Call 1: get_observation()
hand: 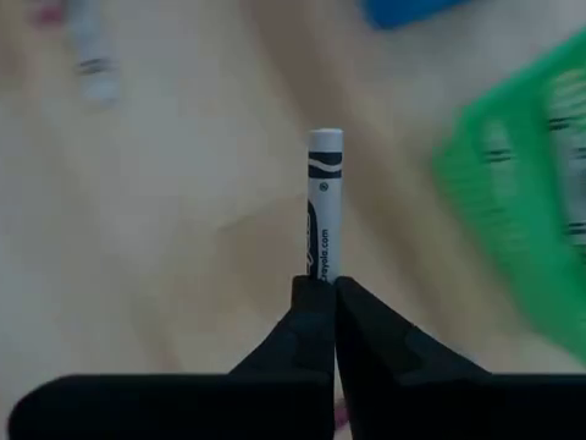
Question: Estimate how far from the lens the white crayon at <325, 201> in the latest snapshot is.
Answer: 95 mm

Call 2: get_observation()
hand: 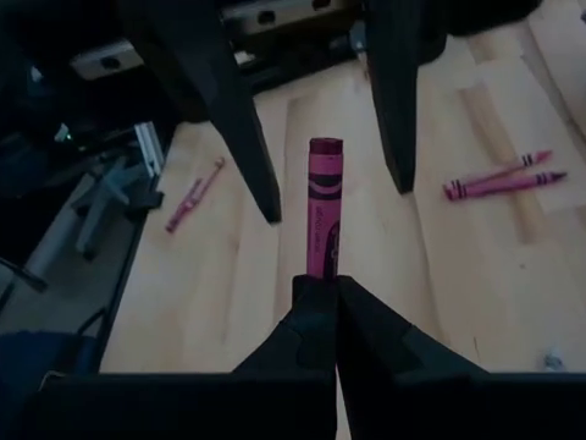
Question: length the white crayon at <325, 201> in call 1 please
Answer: 37 mm

